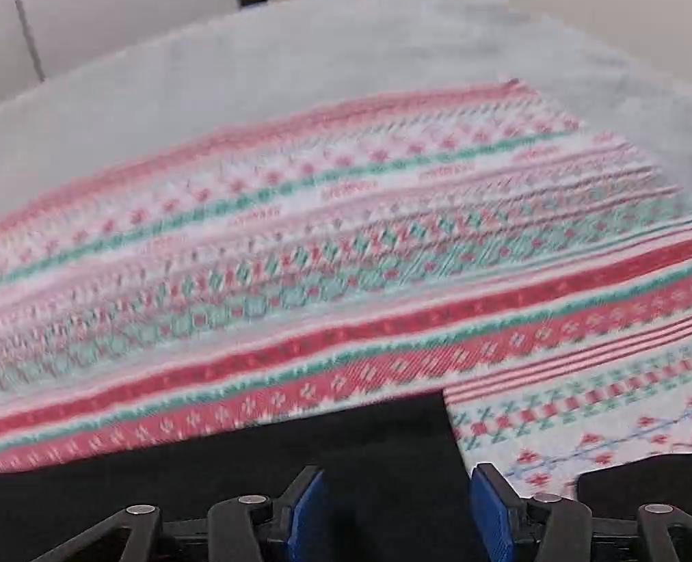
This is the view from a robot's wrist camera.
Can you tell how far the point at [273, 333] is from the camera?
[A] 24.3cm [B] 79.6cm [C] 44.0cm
A
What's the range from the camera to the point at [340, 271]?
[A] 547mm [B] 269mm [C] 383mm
B
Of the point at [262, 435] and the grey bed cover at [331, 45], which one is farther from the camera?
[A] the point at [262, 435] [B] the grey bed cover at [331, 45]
B
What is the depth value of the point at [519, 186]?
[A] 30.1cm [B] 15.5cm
A
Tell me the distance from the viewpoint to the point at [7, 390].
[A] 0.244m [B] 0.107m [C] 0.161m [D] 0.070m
A
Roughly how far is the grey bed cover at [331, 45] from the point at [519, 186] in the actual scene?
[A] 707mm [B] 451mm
B
